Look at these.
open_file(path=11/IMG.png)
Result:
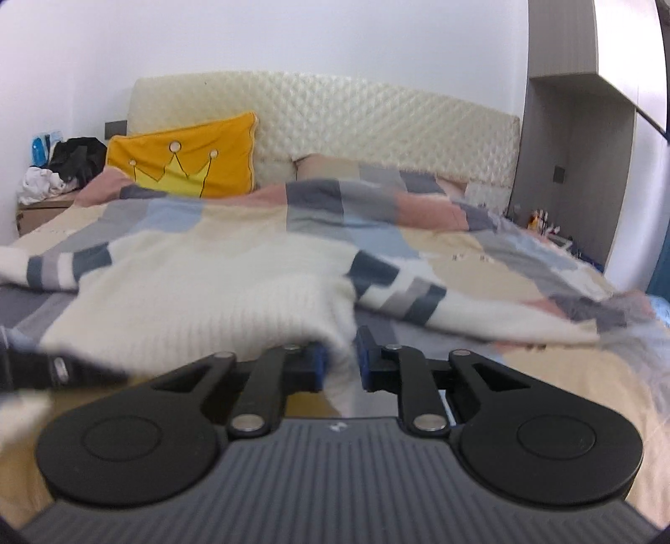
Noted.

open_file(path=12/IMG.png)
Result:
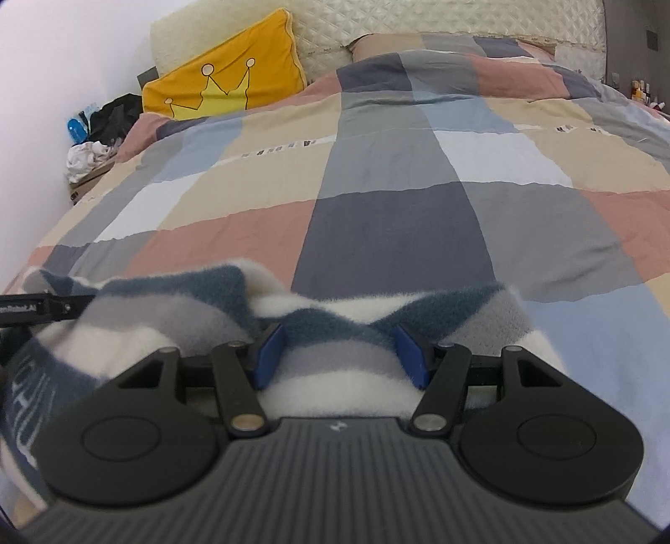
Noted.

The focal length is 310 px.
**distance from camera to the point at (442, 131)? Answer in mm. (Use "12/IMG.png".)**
The range from the camera to the point at (442, 131) is 459 millimeters.

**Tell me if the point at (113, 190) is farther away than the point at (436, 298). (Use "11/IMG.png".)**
Yes.

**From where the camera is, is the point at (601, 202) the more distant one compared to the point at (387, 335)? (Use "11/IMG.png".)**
Yes.

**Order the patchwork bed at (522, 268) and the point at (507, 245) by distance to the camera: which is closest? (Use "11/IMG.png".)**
Looking at the patchwork bed at (522, 268) and the point at (507, 245), the camera sits closer to the patchwork bed at (522, 268).

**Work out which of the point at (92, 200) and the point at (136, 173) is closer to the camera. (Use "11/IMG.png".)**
For the point at (92, 200) versus the point at (136, 173), closer to the camera is the point at (92, 200).

